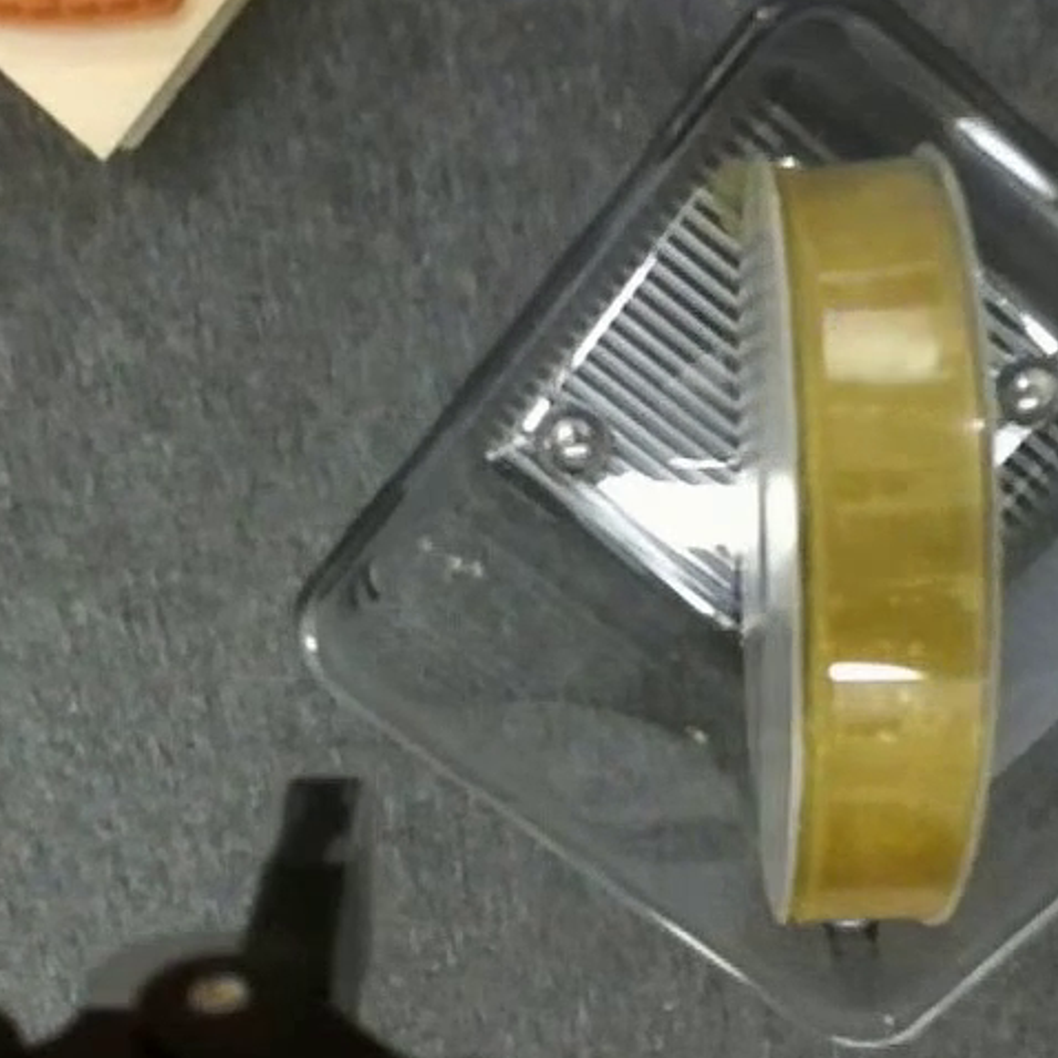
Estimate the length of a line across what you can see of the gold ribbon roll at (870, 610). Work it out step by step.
Real span: about 8.6 cm
Edge pixels: (870, 160), (870, 921)
Apparent span = 921 - 160 = 761 px
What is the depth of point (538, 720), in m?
0.29
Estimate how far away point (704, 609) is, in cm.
27.5
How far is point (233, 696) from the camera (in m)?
0.30
